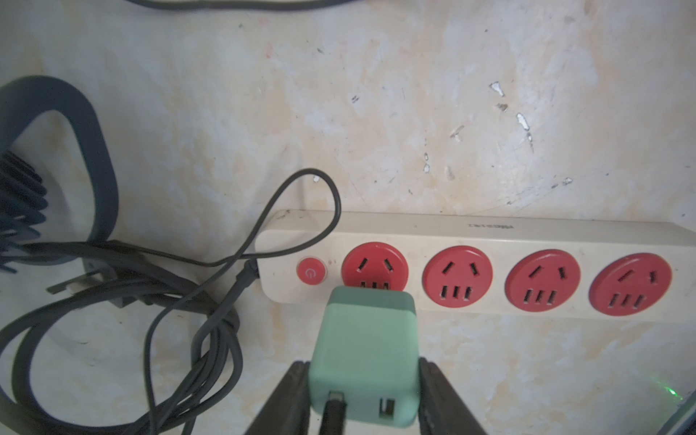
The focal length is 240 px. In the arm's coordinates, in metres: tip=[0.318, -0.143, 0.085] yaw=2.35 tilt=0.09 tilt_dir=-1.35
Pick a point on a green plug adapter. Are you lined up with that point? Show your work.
Green plug adapter: at (365, 349)
Where the gripper would land: (355, 367)
Gap right in the picture ≈ 0.003 m
Gap up in the picture ≈ 0.011 m
Picture right, in the arm's axes = (cos(yaw), sin(yaw)) = (cos(2.35), sin(2.35)) = (-0.703, 0.711)
Picture up, in the arm's axes = (-sin(yaw), cos(yaw)) = (-0.711, -0.703)
Move = gap right × picture right + gap up × picture up = 0.003 × (-0.703, 0.711) + 0.011 × (-0.711, -0.703) = (-0.010, -0.006) m
Target = tip + move = (0.318, -0.143) + (-0.010, -0.006) = (0.308, -0.149) m
Length of the move = √((-0.010)² + (-0.006)²) = 0.012 m
Lined up (within 0.02 m)? 0.012 < 0.02, so yes
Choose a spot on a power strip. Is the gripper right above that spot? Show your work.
Power strip: at (527, 235)
Where the gripper would land: (355, 367)
Gap right in the picture ≈ 0.088 m
Gap up in the picture ≈ 0.029 m
Picture right, in the arm's axes = (cos(yaw), sin(yaw)) = (cos(2.35), sin(2.35)) = (-0.703, 0.711)
Picture up, in the arm's axes = (-sin(yaw), cos(yaw)) = (-0.711, -0.703)
Move = gap right × picture right + gap up × picture up = 0.088 × (-0.703, 0.711) + 0.029 × (-0.711, -0.703) = (-0.082, 0.042) m
Target = tip + move = (0.318, -0.143) + (-0.082, 0.042) = (0.236, -0.101) m
Length of the move = √((-0.082)² + 0.042²) = 0.092 m
Lined up (within 0.02 m)? 0.092 ≥ 0.02, so no
